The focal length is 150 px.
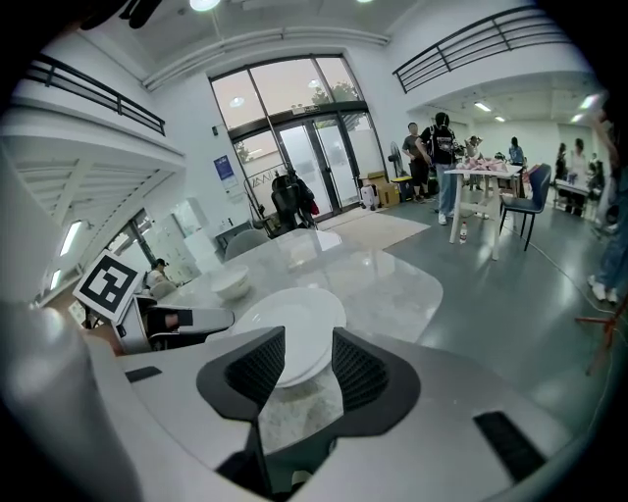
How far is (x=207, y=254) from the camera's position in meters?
2.419

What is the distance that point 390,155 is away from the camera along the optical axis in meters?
3.075

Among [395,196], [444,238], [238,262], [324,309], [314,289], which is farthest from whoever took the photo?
[395,196]

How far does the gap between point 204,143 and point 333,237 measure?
3.454 meters

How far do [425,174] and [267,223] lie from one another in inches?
135.87

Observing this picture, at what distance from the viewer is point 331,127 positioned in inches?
111.47

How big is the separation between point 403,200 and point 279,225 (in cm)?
279.3

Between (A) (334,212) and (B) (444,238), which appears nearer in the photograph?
(B) (444,238)

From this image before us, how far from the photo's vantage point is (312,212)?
2888mm

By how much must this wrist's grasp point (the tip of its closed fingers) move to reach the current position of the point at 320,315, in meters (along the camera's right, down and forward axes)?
(0.022, 0.030, 0.086)

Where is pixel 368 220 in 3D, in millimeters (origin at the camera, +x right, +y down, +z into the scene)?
(1073, -626, 2548)

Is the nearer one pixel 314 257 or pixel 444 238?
pixel 314 257

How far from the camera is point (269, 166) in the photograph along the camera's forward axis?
9.285ft

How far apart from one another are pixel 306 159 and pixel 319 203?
1052 millimetres

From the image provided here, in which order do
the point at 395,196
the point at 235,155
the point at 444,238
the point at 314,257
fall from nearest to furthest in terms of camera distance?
the point at 314,257 < the point at 444,238 < the point at 235,155 < the point at 395,196

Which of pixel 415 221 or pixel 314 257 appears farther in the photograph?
pixel 415 221

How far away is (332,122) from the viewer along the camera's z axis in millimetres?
2782

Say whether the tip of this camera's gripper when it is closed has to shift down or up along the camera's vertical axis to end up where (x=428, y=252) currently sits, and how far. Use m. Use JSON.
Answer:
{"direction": "up", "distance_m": 0.073}

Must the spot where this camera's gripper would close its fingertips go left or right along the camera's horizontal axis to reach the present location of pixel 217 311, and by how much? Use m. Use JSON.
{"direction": "left", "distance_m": 0.109}

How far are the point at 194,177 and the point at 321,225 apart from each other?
9.208 ft

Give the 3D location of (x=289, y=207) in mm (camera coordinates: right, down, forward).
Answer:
(-242, -586, 1780)

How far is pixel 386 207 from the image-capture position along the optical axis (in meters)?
2.857

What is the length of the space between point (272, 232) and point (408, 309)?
3155 mm

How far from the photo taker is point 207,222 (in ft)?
8.575

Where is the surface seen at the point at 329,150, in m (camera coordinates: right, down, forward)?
(0.458, -2.417, 3.004)

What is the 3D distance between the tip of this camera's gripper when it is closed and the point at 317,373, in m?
0.073

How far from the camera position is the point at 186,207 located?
2189 mm
